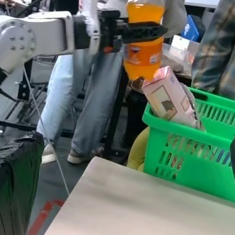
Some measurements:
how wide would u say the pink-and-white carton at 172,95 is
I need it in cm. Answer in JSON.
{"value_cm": 7.6}

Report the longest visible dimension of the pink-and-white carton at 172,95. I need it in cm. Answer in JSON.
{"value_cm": 12.3}

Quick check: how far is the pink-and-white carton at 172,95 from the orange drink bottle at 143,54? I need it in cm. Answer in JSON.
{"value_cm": 10.4}

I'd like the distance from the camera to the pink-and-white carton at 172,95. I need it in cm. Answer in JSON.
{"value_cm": 51.1}

